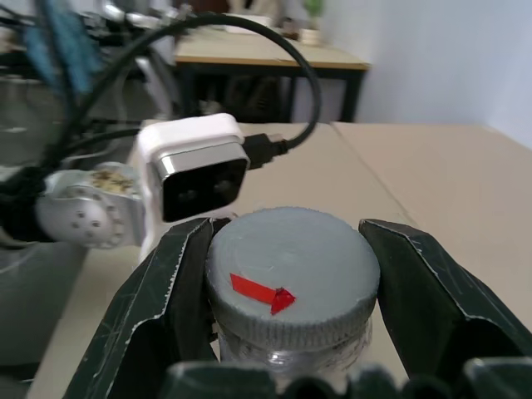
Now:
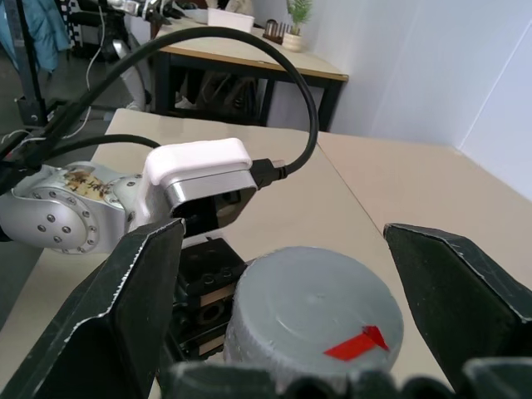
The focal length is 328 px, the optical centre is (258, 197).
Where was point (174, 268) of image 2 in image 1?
on the gripper
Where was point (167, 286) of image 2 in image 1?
on the gripper
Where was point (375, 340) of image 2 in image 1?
moved
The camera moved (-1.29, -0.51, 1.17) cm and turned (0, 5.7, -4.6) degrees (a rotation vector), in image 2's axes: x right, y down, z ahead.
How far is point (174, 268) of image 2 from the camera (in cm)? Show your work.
Same point in image 1: it moves with the camera, so can't triangulate
Depth by eye: about 9.5 cm
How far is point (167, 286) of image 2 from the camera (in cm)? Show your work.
Same point in image 1: it moves with the camera, so can't triangulate
Depth by eye: about 8.8 cm
